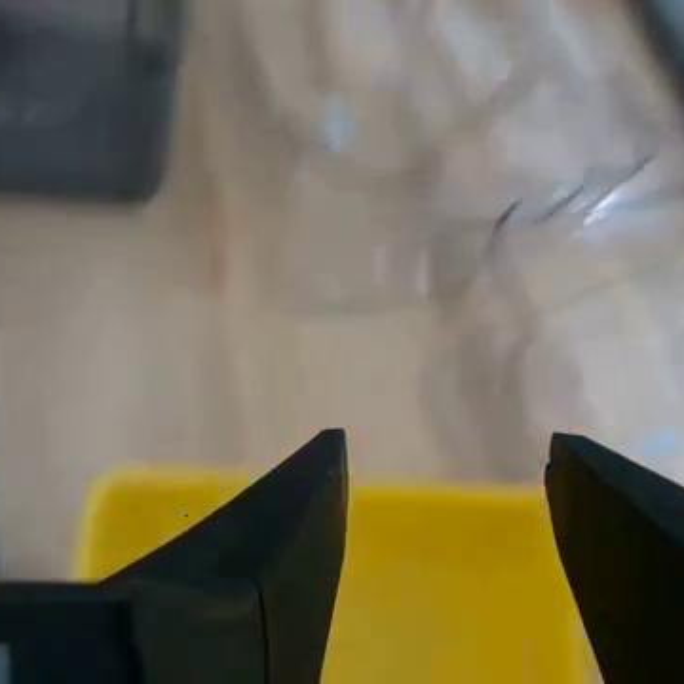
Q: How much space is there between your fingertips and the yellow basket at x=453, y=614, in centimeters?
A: 16
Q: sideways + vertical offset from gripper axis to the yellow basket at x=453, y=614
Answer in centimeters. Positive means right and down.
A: (1, 13)
